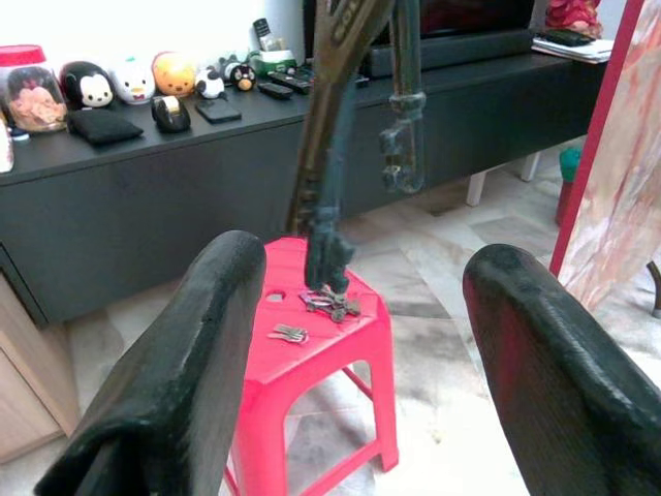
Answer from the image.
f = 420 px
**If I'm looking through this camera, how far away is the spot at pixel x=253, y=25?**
~47 inches

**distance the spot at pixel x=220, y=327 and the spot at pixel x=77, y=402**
~43 inches

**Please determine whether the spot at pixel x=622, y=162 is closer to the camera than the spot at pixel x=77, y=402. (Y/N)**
Y

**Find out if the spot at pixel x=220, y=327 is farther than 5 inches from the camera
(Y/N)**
N

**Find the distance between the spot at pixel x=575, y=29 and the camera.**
~60 inches

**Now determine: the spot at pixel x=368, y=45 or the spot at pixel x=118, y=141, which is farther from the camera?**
the spot at pixel x=118, y=141

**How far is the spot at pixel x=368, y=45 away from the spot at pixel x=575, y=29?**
~73 inches

